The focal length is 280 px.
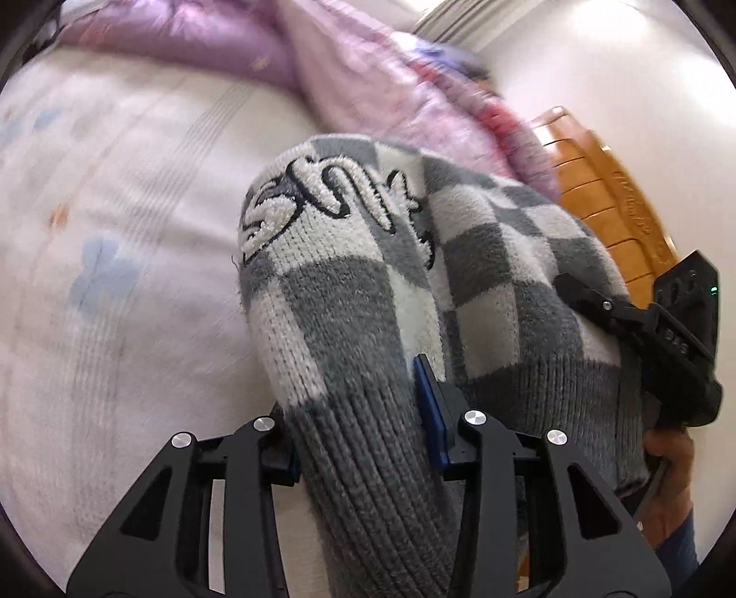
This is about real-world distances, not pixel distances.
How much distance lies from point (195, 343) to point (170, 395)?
54 mm

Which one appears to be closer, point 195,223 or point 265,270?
point 265,270

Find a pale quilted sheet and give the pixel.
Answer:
(115, 239)

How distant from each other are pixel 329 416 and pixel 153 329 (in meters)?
0.216

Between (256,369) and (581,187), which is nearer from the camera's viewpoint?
(256,369)

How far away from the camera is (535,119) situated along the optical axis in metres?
1.274

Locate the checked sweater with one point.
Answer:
[377, 285]

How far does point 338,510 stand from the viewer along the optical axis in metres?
0.071

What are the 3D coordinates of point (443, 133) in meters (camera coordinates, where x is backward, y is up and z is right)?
(-0.522, 0.350, 0.161)

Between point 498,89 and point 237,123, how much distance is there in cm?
240.2

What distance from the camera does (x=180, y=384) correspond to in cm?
19.7

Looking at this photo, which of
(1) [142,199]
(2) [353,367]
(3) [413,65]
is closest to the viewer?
(2) [353,367]

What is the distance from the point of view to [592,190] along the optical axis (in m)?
0.955

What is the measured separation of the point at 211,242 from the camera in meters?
0.265

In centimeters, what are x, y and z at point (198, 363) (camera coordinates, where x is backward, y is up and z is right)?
(-21.4, -6.0, -15.3)

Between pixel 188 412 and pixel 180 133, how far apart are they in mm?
360

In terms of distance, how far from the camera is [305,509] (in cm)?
20.6

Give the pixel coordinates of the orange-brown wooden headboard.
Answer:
(612, 216)

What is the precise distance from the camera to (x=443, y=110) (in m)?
0.547

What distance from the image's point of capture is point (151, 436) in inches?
6.35
